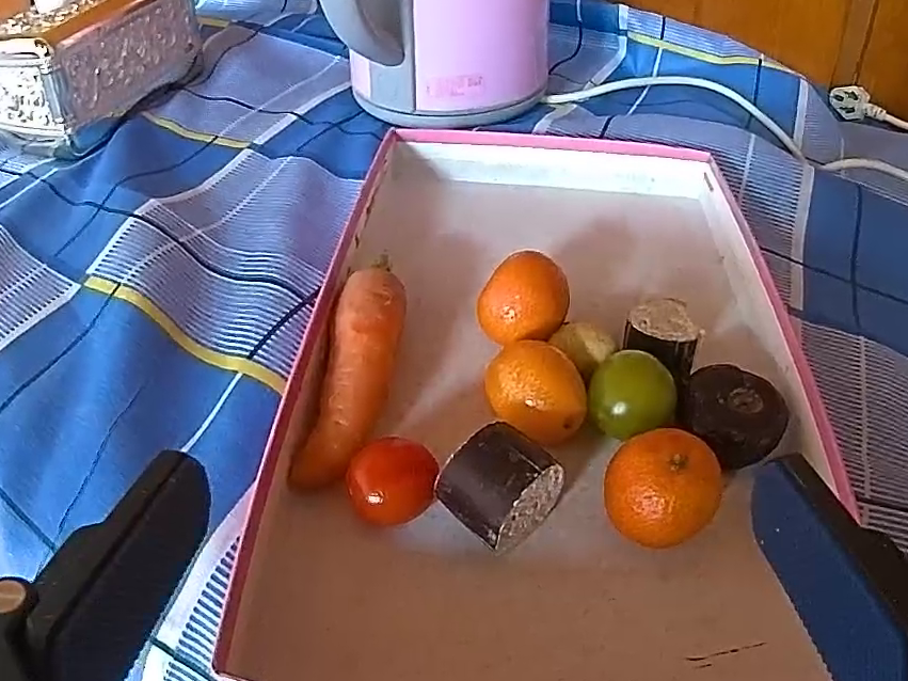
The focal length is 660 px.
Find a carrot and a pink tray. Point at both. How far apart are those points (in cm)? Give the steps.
Carrot: pixel (368, 317), depth ≈ 24.0 cm
Pink tray: pixel (582, 630), depth ≈ 17.4 cm
Difference in the image plane ≈ 11.5 cm
Depth difference = 24.0 - 17.4 = 6.6 cm
Total distance = sqrt(difference in the image plane^2 + depth difference^2) = sqrt(11.5^2 + 6.6^2) = 13.3 cm
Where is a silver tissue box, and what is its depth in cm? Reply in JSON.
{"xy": [60, 76], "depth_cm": 36.5}
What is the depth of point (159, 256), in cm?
29.6
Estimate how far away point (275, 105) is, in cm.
45.0
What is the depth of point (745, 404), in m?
0.218
